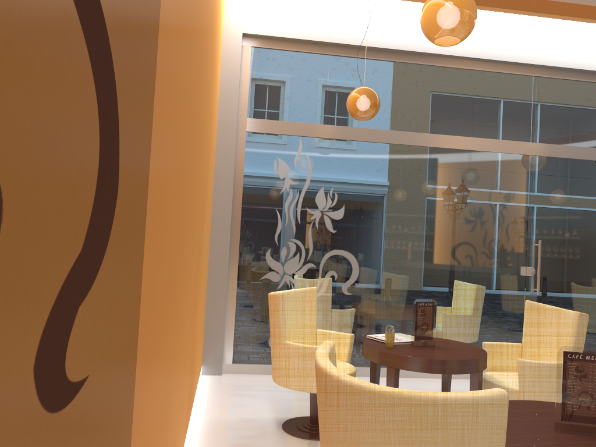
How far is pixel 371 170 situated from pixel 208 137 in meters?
2.26

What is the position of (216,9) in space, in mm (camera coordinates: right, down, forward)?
(-597, -1565, 3765)

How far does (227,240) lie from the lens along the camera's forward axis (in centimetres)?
523

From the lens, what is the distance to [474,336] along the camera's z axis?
5.63m

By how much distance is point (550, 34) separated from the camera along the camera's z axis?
18.9 feet

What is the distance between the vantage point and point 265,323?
5342 mm

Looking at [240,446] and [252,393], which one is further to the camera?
[252,393]

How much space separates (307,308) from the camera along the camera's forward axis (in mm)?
4205

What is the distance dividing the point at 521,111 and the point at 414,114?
4.08 ft

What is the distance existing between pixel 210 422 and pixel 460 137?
12.8 feet

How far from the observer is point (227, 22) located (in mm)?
5301

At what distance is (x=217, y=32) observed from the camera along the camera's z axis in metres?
4.15

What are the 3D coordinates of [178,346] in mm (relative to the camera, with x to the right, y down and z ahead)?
(-543, 561, 2353)

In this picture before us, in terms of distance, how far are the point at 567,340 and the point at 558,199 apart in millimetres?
2509

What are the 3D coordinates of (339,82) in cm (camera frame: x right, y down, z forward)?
(44, -150, 552)

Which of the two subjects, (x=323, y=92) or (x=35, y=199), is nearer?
(x=35, y=199)

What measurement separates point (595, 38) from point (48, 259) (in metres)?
6.75

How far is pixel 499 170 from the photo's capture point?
18.8ft

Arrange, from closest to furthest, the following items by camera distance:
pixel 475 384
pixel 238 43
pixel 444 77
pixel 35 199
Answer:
1. pixel 35 199
2. pixel 475 384
3. pixel 238 43
4. pixel 444 77

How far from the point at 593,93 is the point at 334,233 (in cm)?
343

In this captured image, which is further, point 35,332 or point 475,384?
point 475,384

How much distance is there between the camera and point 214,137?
481 centimetres

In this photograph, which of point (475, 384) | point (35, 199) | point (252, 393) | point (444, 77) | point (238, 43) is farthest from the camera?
point (444, 77)
